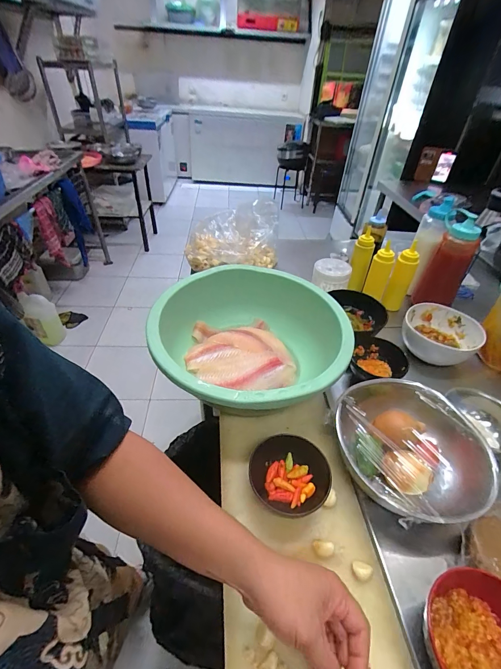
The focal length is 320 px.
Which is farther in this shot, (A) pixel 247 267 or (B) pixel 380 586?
(A) pixel 247 267

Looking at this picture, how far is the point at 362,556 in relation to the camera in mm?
413

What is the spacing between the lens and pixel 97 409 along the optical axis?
32.0cm

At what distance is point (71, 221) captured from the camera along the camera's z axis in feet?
6.407

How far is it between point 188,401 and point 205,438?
727 millimetres

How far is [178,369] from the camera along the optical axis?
1.511 ft

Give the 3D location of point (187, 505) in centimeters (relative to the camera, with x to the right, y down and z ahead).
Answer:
(-6.4, 17.5, 32.6)

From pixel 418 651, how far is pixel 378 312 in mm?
546

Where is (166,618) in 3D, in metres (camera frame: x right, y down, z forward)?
(-0.191, 0.641, 0.718)

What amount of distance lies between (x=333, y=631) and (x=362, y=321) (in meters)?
0.541

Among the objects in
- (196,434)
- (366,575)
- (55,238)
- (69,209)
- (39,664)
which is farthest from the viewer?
(69,209)

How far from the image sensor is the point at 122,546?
676mm

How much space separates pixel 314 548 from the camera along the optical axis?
0.398 metres

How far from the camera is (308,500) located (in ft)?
1.442

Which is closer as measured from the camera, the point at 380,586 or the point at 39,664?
the point at 39,664

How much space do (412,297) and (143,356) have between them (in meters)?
1.484

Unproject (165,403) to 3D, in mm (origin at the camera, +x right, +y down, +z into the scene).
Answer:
(-429, 343, 1593)

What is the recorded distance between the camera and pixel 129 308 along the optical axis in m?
2.190

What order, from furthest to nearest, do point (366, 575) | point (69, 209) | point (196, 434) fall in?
1. point (69, 209)
2. point (196, 434)
3. point (366, 575)

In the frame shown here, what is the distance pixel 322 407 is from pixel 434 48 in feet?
6.459

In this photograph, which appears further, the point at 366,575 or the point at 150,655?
the point at 150,655

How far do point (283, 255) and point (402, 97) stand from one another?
4.978 feet

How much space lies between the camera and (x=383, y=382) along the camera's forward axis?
551 millimetres
